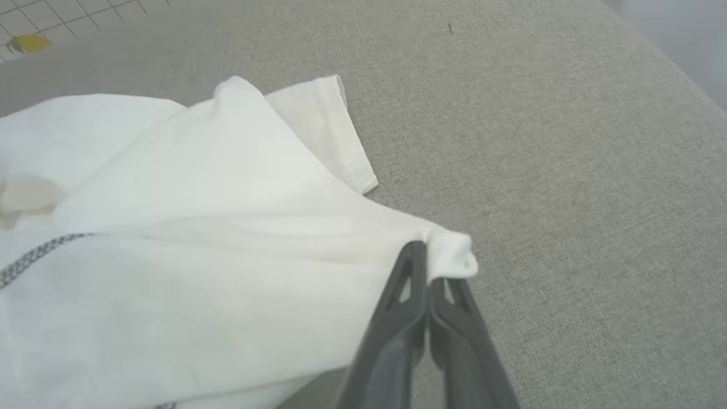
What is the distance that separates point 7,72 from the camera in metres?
0.361

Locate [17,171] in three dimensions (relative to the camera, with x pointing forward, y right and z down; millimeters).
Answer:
(210, -171, -16)

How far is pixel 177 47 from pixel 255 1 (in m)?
0.080

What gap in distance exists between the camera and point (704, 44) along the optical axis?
77.0cm

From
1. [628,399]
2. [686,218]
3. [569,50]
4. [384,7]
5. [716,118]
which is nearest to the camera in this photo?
[628,399]

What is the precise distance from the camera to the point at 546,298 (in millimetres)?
180

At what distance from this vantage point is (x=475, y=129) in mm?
239

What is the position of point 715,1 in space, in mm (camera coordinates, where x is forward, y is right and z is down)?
(834, 851, -499)

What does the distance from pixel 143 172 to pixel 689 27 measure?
3.689 ft

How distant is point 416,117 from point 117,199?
0.167 metres

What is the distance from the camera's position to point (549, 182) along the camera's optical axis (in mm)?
210

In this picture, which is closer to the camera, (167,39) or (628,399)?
(628,399)

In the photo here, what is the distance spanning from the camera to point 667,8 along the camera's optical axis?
0.855 meters

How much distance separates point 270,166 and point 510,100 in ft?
0.527

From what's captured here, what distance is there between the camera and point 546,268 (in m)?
0.187

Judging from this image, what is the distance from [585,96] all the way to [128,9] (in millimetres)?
898

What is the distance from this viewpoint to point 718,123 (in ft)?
0.725

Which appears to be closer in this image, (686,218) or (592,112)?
(686,218)

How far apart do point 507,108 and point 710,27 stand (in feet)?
3.129

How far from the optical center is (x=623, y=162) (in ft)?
0.691

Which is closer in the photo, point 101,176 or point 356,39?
point 101,176

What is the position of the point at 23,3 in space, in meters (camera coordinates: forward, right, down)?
(0.775, -0.626, -0.371)

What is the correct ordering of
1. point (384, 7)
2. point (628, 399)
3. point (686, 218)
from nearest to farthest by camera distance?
point (628, 399), point (686, 218), point (384, 7)
